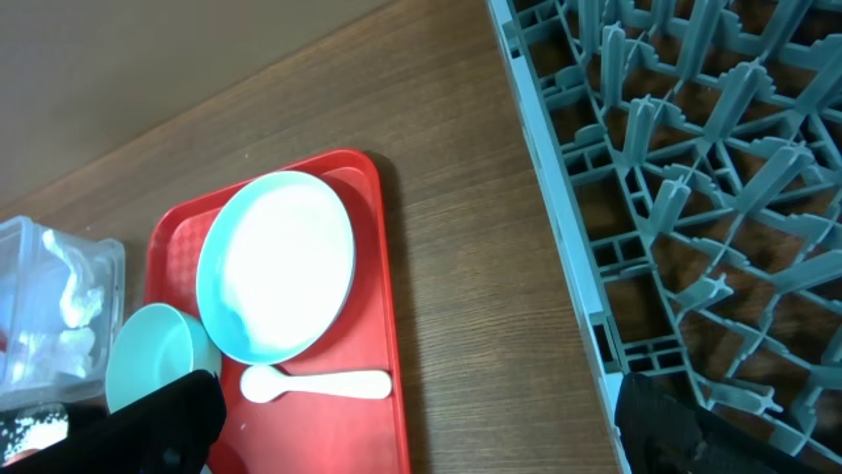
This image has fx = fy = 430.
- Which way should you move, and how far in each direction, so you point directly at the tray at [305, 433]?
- The move is 9.6 cm left and 23.4 cm down.
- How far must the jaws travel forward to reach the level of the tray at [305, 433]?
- 18.9 cm forward.
